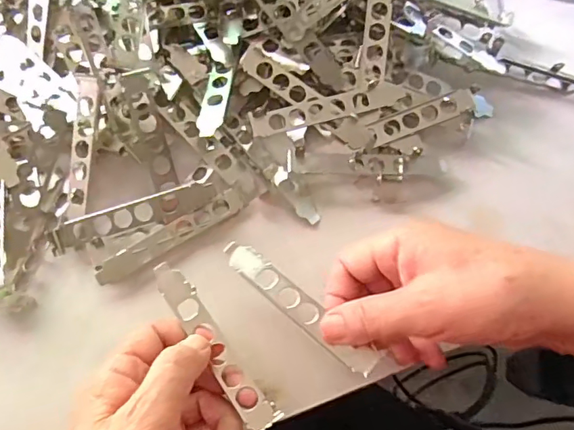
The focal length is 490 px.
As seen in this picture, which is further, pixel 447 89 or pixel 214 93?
pixel 447 89

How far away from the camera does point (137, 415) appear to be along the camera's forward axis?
0.795 feet

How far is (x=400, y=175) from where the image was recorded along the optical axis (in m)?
0.375

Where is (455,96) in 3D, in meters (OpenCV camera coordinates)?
(0.128, -0.090, 0.380)

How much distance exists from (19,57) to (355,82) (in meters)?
0.258

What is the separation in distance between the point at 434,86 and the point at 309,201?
0.457ft

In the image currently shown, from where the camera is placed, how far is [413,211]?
1.234 feet

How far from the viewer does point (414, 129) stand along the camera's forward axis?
0.380 m

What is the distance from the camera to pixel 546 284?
0.797ft

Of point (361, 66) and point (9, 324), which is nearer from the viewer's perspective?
point (9, 324)

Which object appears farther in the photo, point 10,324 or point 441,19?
point 441,19

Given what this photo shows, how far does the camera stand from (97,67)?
0.371 metres

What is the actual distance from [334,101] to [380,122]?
38 millimetres

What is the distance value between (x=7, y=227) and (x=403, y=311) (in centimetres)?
28.1

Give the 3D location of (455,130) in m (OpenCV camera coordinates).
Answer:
(0.129, -0.065, 0.382)

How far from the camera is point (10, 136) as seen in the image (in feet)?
1.210

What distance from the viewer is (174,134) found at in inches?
14.67

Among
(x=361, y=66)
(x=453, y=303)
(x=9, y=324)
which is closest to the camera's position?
(x=453, y=303)

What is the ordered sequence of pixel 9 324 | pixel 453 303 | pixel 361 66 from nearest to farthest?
pixel 453 303
pixel 9 324
pixel 361 66

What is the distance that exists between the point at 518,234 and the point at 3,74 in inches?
15.99

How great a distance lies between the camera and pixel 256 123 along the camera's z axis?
0.369 m

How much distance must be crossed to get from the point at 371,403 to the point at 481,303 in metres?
0.197

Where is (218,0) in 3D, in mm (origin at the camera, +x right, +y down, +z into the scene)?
(-53, -166, 384)
